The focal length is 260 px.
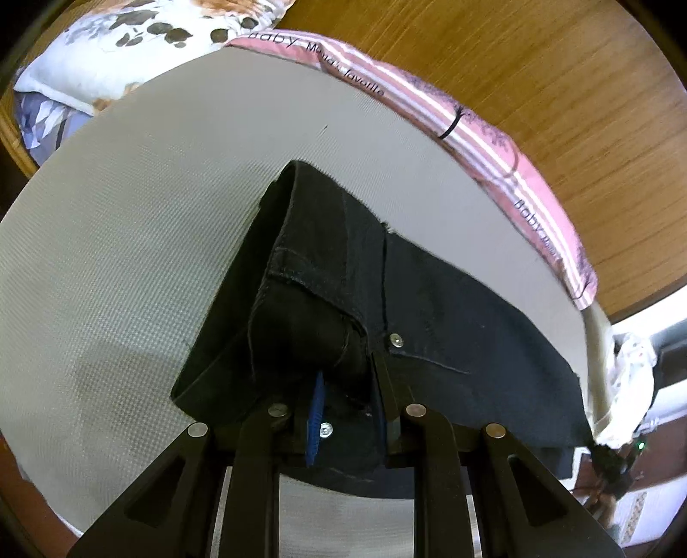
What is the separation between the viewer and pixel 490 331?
262mm

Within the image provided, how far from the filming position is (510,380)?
25.4 centimetres

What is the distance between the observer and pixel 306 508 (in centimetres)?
13.0

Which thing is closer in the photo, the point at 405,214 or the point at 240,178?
the point at 240,178

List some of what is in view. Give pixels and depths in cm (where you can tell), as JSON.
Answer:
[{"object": "pink striped blanket", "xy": [494, 142], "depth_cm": 36.1}, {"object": "flowery pillow", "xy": [129, 52]}, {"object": "pale grey bed cover", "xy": [129, 258], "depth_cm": 13.6}, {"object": "small metal button", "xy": [395, 340]}, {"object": "black pants", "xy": [344, 301]}]

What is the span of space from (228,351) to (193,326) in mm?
33

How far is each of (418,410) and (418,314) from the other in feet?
0.493

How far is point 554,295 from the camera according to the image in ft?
1.545

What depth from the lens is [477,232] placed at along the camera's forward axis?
0.350m

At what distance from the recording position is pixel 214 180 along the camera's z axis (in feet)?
0.614

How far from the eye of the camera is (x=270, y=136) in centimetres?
23.1

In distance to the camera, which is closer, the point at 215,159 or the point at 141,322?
the point at 141,322

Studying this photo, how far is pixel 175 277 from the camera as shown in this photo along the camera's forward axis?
151 mm

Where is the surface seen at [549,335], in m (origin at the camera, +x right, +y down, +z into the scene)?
(0.398, 0.088, 0.394)

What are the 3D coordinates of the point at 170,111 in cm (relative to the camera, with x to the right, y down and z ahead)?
(-18.3, -18.7, 18.4)

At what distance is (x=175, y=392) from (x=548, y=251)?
26.31 inches

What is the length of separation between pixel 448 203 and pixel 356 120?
0.564 ft

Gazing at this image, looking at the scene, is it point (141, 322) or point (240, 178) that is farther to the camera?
point (240, 178)
